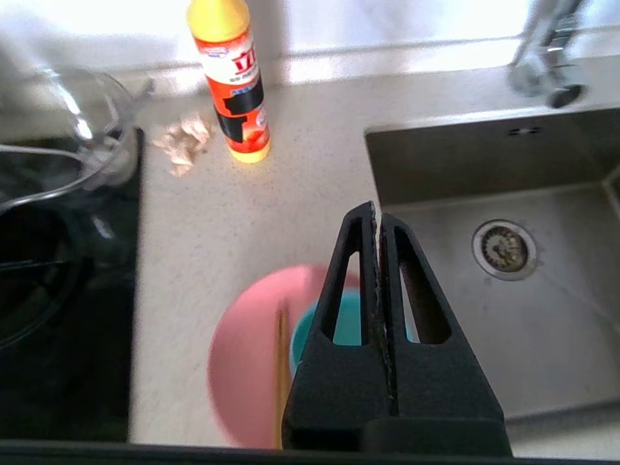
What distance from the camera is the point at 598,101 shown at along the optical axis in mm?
598

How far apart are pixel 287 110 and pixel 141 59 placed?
19.7 cm

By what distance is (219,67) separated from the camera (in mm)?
391

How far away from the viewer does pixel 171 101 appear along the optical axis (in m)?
0.599

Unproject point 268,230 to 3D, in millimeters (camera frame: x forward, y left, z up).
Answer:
(504, 48, 3)

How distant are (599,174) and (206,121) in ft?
2.310

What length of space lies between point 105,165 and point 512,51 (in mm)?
582

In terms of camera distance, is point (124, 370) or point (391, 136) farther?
point (391, 136)

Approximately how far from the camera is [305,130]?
57.4 centimetres

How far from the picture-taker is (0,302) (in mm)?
472

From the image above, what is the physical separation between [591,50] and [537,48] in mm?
159

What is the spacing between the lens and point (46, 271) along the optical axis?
486 millimetres

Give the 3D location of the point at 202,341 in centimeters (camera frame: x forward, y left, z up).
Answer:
(44.6, 11.2, -11.4)

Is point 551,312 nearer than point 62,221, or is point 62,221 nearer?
point 62,221

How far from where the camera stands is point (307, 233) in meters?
0.501

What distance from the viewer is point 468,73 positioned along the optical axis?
62.3 cm
